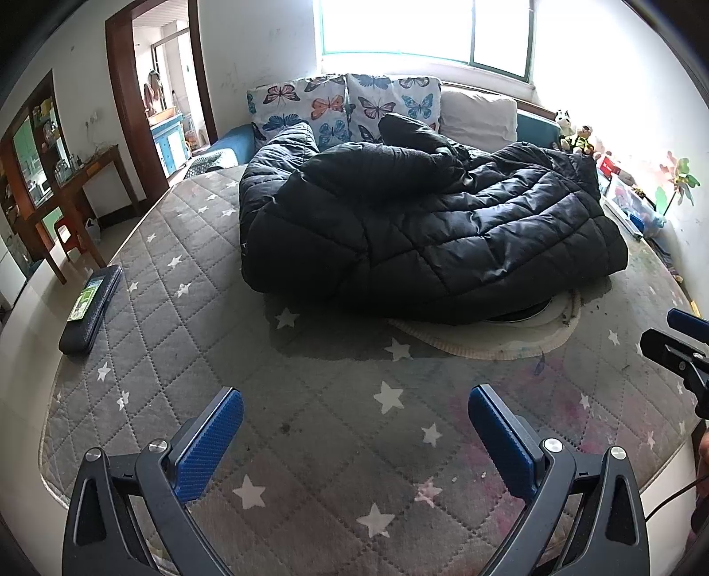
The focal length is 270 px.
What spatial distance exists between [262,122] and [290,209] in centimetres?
161.1

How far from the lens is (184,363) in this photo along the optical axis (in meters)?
0.227

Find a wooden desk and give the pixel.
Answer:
(84, 186)

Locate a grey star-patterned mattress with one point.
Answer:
(319, 399)

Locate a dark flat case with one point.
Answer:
(91, 306)

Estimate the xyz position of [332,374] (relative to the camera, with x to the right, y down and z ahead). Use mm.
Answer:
(-20, 57, 224)

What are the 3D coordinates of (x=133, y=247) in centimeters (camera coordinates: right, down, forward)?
(-41.1, -11.1, 37.1)

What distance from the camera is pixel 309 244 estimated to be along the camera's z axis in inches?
8.62

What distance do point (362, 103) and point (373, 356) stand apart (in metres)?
1.650

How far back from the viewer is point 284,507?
0.151 m

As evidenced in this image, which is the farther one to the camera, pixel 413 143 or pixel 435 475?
pixel 413 143

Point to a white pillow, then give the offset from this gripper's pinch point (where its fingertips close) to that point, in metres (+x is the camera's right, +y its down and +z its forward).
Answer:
(479, 115), offset (0.840, -1.333, 1.236)

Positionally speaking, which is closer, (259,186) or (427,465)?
(427,465)

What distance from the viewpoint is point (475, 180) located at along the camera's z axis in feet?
1.095

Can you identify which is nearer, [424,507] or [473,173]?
[424,507]

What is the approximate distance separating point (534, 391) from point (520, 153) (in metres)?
0.372

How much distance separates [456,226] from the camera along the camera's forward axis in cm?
24.2

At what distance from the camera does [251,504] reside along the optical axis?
5.89 inches

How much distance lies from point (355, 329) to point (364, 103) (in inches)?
63.78

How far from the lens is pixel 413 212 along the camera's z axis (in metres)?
0.244

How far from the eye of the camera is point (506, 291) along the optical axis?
226 millimetres

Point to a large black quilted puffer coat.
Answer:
[426, 231]

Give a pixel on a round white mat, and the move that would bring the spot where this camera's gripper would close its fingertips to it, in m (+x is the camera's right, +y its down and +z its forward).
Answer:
(501, 337), offset (0.147, -0.004, 0.114)
